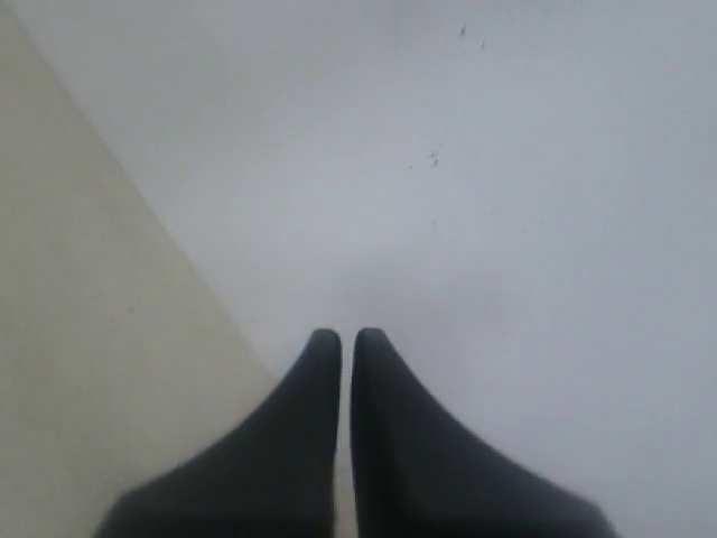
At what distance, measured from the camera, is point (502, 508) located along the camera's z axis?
0.179ft

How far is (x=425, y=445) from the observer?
2.82 inches

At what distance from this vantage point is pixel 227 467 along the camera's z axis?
6.4 cm

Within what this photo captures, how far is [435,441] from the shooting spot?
73 millimetres

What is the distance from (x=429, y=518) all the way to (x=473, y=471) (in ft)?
0.045

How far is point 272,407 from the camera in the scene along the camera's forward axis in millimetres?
81

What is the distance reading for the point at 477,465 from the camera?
6.7 cm

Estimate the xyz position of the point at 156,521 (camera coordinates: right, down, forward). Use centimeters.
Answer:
(-1.8, 2.5, 5.0)

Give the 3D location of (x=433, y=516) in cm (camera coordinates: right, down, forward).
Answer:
(0.7, 2.6, 5.3)

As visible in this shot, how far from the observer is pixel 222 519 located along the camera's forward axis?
0.166 feet

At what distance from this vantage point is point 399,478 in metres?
0.064

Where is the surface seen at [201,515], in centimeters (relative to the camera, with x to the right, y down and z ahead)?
(-1.4, 2.5, 5.1)

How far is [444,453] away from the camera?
0.070m
